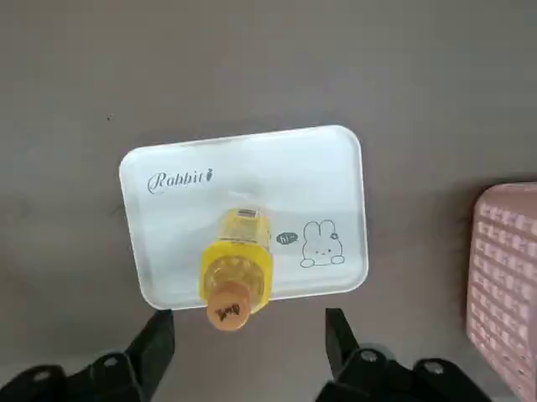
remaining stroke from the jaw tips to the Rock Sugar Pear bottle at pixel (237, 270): 9 centimeters.
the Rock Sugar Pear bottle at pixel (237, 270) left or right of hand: Left.
